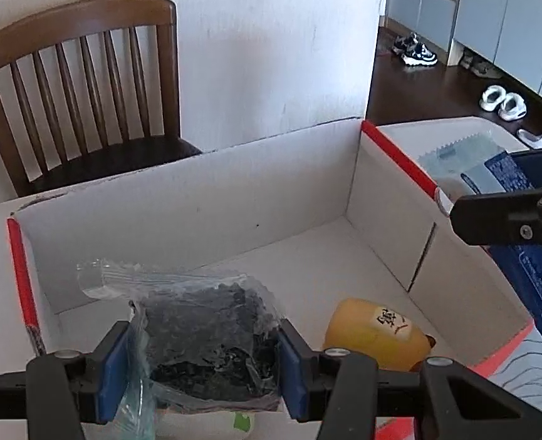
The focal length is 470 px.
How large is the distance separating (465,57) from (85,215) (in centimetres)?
272.8

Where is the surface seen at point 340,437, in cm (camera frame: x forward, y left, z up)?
(6.9, -1.2, -3.5)

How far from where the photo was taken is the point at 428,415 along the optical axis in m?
0.080

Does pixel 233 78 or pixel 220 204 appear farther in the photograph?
pixel 233 78

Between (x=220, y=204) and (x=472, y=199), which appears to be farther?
(x=220, y=204)

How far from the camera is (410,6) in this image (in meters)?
2.640

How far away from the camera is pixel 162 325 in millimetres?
129

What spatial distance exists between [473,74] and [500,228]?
273.0cm

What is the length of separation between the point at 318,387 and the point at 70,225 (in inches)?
9.71

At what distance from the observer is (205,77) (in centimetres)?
113.7

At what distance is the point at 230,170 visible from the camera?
0.339 metres

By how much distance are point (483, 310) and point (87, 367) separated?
27.7cm

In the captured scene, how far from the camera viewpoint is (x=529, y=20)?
74.67 inches

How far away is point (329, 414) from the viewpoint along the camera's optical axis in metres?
0.077

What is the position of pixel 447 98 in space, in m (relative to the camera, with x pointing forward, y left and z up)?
(2.297, -0.941, 0.628)

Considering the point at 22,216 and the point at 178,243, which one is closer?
the point at 22,216

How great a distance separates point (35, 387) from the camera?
0.079 m

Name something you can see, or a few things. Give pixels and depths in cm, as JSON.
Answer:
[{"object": "open cardboard box", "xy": [385, 204], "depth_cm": 37.5}, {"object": "wooden chair", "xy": [88, 85], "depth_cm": 95.9}, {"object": "yellow bottle", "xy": [376, 335], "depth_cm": 29.7}]
